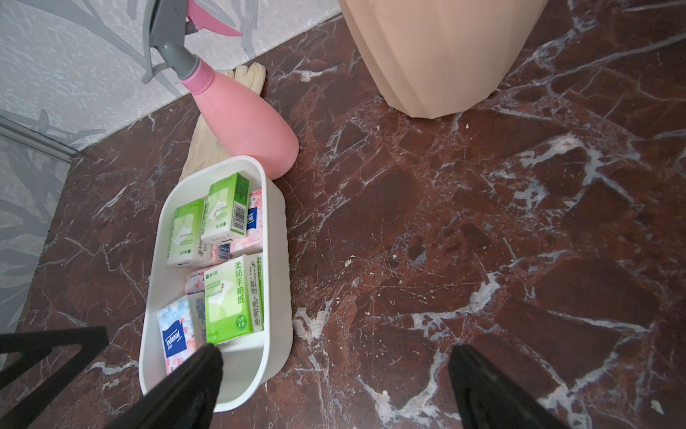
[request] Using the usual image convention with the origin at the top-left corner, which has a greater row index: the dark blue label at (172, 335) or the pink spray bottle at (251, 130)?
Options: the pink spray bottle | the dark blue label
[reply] the dark blue label
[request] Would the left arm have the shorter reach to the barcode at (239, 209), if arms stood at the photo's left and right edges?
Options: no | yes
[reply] yes
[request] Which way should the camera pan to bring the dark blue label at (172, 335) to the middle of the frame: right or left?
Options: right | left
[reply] left
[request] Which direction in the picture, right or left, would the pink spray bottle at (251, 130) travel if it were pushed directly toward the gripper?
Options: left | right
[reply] right
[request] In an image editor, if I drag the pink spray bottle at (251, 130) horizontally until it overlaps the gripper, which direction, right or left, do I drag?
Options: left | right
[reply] right
